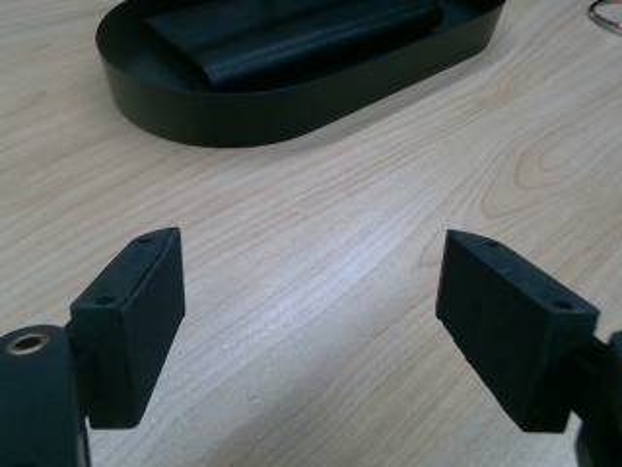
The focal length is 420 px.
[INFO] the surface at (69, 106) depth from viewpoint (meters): 0.229
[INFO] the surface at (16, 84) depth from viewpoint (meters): 0.240
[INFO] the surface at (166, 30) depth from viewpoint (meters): 0.255
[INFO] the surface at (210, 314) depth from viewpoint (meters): 0.152
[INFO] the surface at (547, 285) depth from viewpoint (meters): 0.078
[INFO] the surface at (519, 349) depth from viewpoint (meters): 0.077
